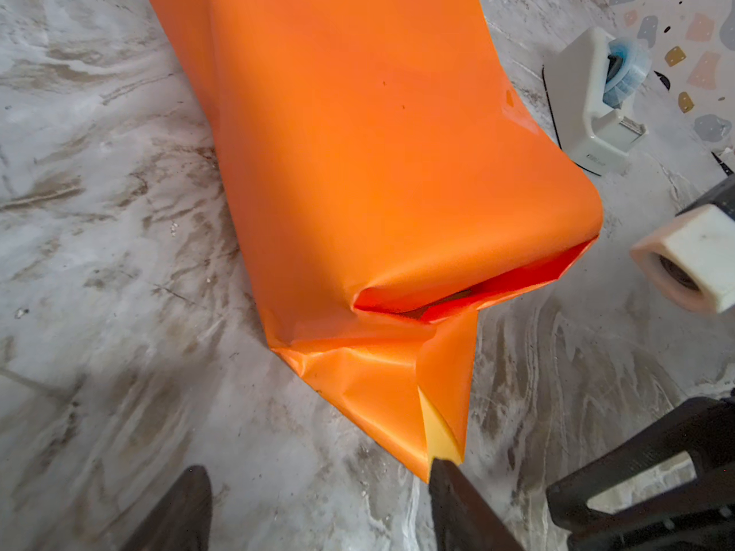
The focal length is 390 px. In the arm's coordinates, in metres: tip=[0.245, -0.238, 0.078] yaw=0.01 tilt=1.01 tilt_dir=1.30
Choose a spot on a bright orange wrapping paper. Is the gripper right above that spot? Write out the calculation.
Bright orange wrapping paper: pixel (412, 208)
Going straight down, the gripper lands at: (257, 482)
Gap right in the image ≈ 0.023 m
Gap up in the image ≈ 0.071 m
Image right, in the arm's axes = (cos(yaw), sin(yaw)) = (cos(0.01), sin(0.01)) = (1.000, 0.010)
Image up, in the arm's axes = (-sin(yaw), cos(yaw)) = (-0.010, 1.000)
Move = gap right × image right + gap up × image up = 0.023 × (1.000, 0.010) + 0.071 × (-0.010, 1.000) = (0.022, 0.071) m
New position = tip + move = (0.245, -0.238) + (0.022, 0.071) = (0.267, -0.167) m
Length of the move = √(0.022² + 0.071²) = 0.074 m
Lined up (within 0.02 m)? 0.074 ≥ 0.02, so no
